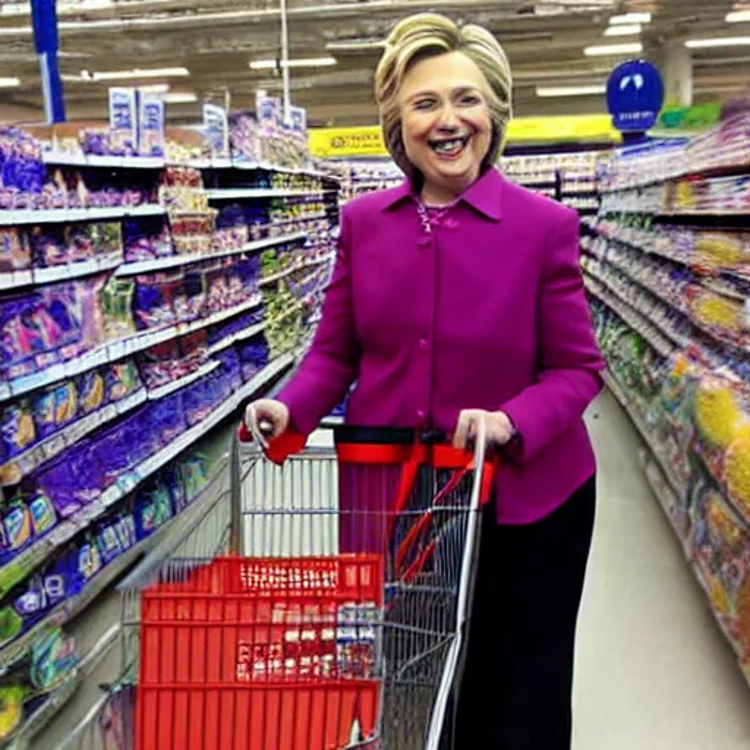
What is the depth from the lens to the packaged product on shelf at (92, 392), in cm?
382.6
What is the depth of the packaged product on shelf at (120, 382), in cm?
417.2
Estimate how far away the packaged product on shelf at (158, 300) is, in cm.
466.4
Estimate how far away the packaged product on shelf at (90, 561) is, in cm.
382.4
